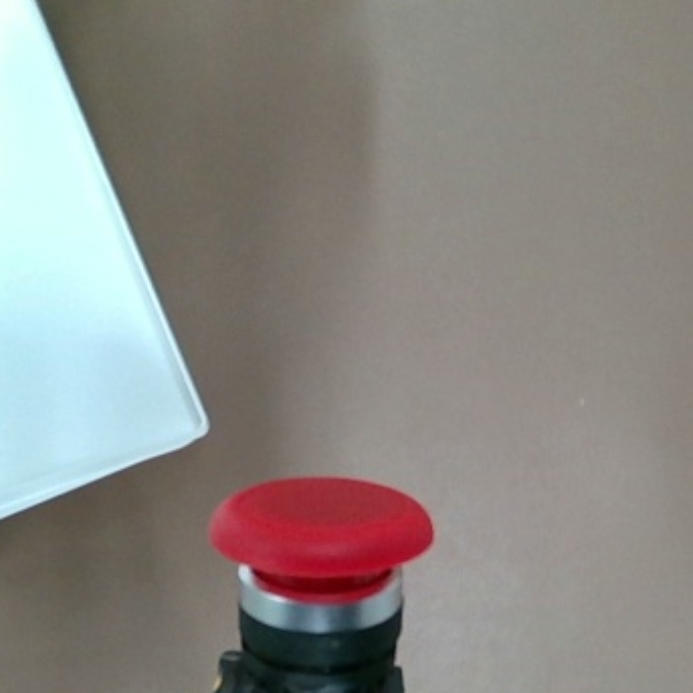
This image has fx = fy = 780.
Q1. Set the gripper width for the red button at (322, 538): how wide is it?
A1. 0.04 m

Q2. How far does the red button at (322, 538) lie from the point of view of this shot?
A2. 0.13 m

